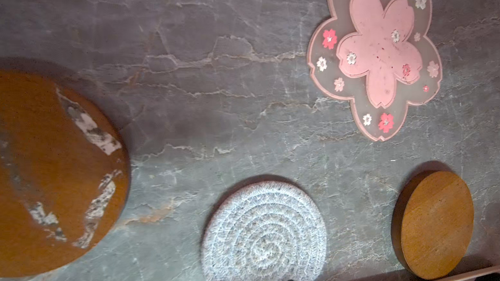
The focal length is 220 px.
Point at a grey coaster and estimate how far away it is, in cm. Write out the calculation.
Pixel: (264, 247)
Edge pixels: (202, 266), (325, 230)
Apparent span = √((325 - 202)² + (266 - 230)²) = 128 px
Real span ≈ 10.8 cm
Depth = focal length · real span / apparent span = 220 · 10.8 / 128 = 18.6 cm
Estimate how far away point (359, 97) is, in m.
0.201
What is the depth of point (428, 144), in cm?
23.3
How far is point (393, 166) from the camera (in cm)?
22.0
